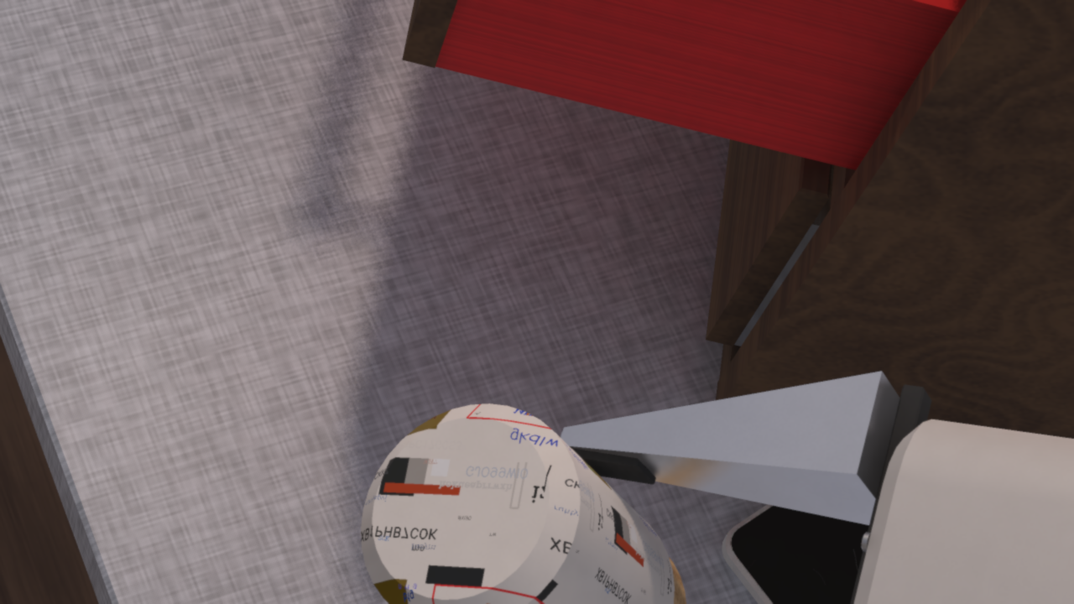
Distance of point x=1044, y=372 from the lens? No need to be exact. Tell me briefly.

The distance between the lens and point x=1044, y=372 is 96 cm.

Point x=688, y=357 is how far from point x=813, y=255? No need to be exact. Tell me briefly.

Point x=688, y=357 lies at a distance from point x=813, y=255 of about 13 cm.

distance camera point x=813, y=255
No need to be exact. Tell me briefly.

The estimated depth of point x=813, y=255 from the camera is 92 cm.

Give me the depth of point x=883, y=151. No need to be exact. Tell me briefly.

Point x=883, y=151 is at a depth of 85 cm.

What distance is there between point x=883, y=151 and point x=1044, y=372? No need to be exact. Tell me briefly.

Between point x=883, y=151 and point x=1044, y=372, the distance is 15 cm.

What is the distance between the camera and point x=579, y=153? No need to be exact. Tell me briefly.

In this image, the depth of point x=579, y=153 is roughly 107 cm.

In this picture, how far from the camera is point x=1048, y=349? No need to be exact. Tell me briefly.

The camera sees point x=1048, y=349 at a depth of 94 cm.

